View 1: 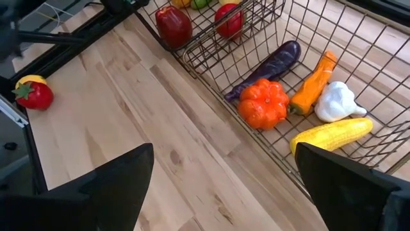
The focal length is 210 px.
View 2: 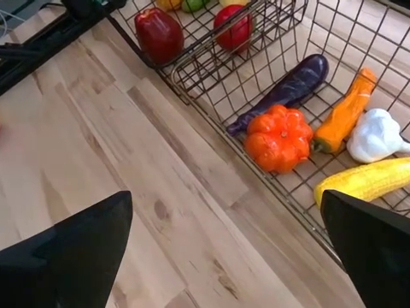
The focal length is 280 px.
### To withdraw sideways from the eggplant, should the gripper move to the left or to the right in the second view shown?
Left.

